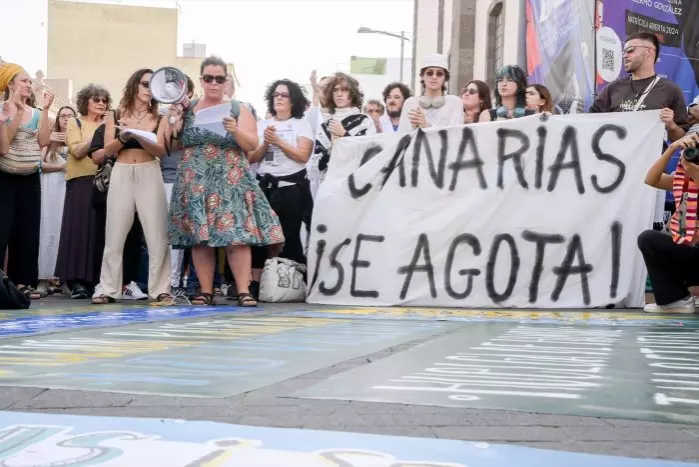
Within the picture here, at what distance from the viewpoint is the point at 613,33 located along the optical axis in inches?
364

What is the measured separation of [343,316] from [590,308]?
2.02 meters

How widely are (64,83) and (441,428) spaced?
4669 cm

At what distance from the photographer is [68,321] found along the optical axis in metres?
5.89

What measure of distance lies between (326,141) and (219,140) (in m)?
1.69

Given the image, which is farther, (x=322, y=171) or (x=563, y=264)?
(x=322, y=171)

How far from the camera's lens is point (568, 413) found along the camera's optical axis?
2.69 m

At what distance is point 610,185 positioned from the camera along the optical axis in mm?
7785

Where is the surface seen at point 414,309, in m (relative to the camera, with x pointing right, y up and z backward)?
(0.46, -0.53, -7.49)

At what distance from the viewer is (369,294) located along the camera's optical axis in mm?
8109

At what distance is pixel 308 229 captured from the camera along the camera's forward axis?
8.91m

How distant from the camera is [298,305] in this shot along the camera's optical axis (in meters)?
8.01

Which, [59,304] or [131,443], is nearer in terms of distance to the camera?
[131,443]

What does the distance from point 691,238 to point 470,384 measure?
409cm

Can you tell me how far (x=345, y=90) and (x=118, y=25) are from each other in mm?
46994

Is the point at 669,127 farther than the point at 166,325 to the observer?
Yes

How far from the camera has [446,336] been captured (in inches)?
200

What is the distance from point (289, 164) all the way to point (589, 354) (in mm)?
4680

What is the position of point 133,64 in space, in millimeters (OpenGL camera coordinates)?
(-10767, 8405, -53375)

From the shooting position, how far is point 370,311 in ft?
23.9

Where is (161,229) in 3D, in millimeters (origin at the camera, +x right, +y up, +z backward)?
(-1362, 29, -7754)

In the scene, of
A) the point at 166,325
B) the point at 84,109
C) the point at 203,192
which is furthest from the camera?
the point at 84,109

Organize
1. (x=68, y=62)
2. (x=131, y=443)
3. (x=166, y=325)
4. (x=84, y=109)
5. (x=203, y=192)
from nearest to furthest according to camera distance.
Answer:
(x=131, y=443) < (x=166, y=325) < (x=203, y=192) < (x=84, y=109) < (x=68, y=62)
